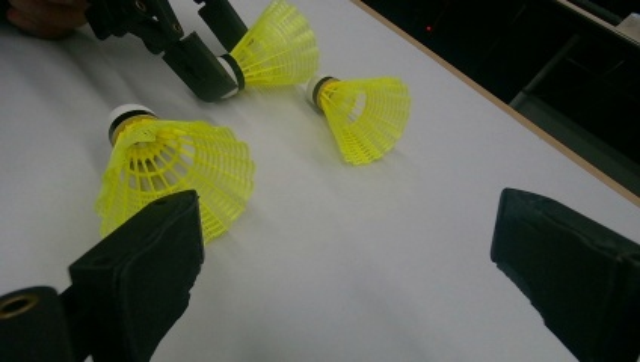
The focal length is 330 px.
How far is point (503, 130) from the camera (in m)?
0.372
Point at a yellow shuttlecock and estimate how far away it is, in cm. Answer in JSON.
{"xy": [174, 156], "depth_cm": 17.2}
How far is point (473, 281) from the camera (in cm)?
20.1
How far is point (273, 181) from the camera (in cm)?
20.0
